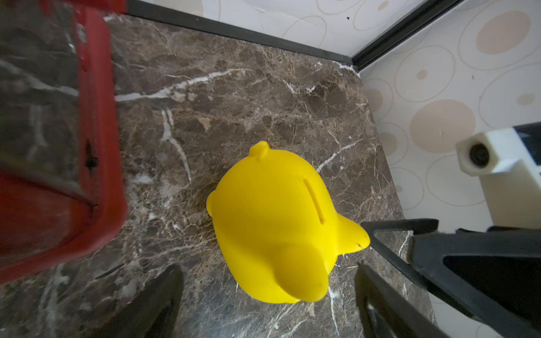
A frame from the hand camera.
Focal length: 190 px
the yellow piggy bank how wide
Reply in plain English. Around 94 mm, I'd say.
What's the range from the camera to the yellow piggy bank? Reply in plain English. 118 mm from the camera.
